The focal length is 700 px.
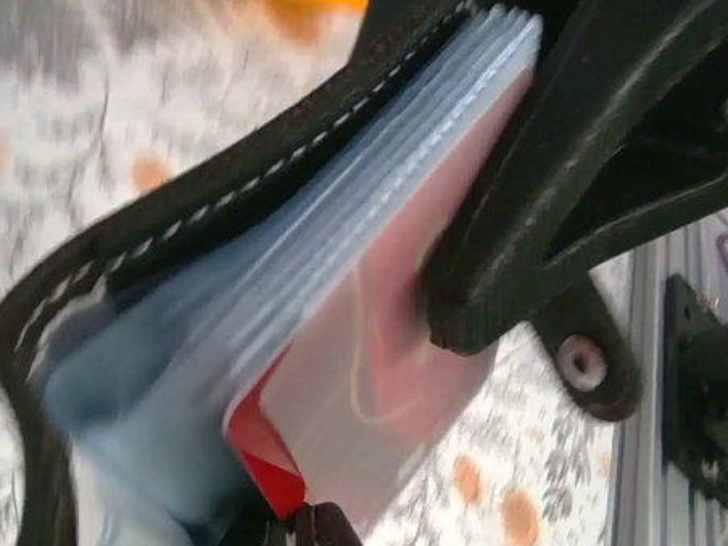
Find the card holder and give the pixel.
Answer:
(124, 252)

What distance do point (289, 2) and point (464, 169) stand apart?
0.370m

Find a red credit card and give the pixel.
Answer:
(369, 355)

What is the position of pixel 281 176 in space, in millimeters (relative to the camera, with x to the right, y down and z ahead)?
(-8, -9, 68)

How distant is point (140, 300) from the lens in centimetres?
6.3

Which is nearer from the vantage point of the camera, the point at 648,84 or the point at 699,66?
the point at 648,84

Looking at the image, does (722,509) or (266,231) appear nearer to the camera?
(266,231)

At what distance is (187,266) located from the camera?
65 millimetres

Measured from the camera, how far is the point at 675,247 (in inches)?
26.52

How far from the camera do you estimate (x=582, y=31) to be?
0.085 metres

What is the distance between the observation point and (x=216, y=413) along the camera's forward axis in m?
0.066

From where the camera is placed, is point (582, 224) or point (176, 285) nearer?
point (176, 285)

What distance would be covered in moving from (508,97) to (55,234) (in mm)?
205

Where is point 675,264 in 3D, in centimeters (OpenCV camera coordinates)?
(27.3, -0.6, 65.3)

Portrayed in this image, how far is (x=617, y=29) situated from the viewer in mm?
84

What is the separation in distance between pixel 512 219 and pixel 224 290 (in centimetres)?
3.6

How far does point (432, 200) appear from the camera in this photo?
8.1 cm

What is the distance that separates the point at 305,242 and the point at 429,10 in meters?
0.039

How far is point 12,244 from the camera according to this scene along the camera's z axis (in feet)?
0.752
